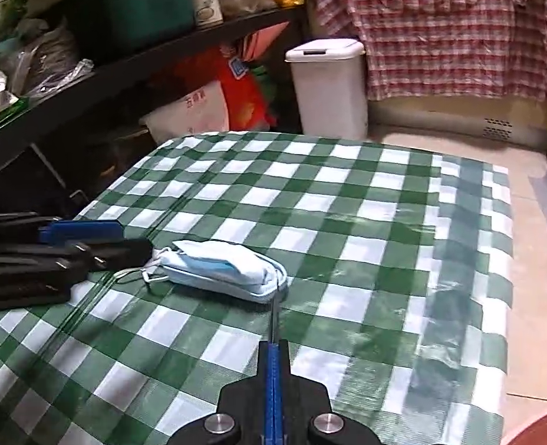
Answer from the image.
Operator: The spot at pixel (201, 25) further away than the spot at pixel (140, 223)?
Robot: yes
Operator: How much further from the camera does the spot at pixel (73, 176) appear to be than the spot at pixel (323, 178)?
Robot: 204 mm
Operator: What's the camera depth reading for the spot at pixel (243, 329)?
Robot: 241 mm
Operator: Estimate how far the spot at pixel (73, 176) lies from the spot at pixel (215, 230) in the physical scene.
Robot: 413 mm
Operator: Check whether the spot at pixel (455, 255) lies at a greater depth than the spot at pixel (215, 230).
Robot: no
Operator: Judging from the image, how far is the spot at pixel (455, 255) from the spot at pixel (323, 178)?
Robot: 172 mm
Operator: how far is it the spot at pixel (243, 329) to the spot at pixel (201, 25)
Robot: 666 mm
